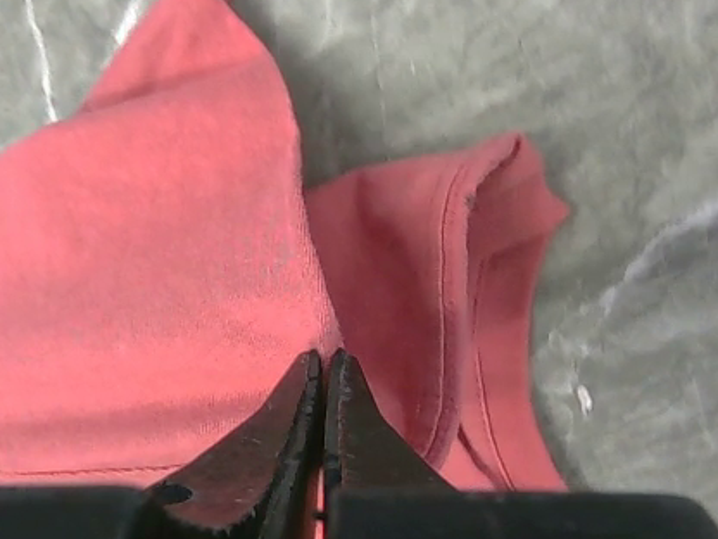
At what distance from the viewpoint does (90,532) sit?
1.26 inches

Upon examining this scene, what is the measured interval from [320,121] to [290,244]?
0.150 feet

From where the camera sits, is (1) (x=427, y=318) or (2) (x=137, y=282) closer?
(1) (x=427, y=318)

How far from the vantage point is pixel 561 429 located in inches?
8.28

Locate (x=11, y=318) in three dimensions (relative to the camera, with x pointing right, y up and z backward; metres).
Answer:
(-0.124, -0.018, -0.239)

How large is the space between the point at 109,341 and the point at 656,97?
0.19 meters

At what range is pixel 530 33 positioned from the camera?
7.86 inches

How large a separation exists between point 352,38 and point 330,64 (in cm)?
1.0

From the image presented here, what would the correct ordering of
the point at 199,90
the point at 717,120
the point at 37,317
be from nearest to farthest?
the point at 717,120, the point at 199,90, the point at 37,317

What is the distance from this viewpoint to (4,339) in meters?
0.24

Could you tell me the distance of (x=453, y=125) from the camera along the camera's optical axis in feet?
0.68

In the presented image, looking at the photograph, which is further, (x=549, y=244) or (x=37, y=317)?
(x=37, y=317)

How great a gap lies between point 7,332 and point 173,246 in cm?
7.6

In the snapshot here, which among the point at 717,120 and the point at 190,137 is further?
the point at 190,137

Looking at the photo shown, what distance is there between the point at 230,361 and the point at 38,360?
76 millimetres

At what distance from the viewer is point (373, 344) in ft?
0.66

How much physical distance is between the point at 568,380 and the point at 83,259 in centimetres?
16.4

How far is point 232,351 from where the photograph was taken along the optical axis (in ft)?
0.70

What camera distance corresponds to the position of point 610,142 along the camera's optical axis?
198 millimetres

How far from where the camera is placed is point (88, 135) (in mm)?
224

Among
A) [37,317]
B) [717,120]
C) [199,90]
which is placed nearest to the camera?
[717,120]

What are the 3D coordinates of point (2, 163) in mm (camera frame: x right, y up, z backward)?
(-126, 37, -238)

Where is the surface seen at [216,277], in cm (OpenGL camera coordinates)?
(-4.5, -0.2, -21.2)
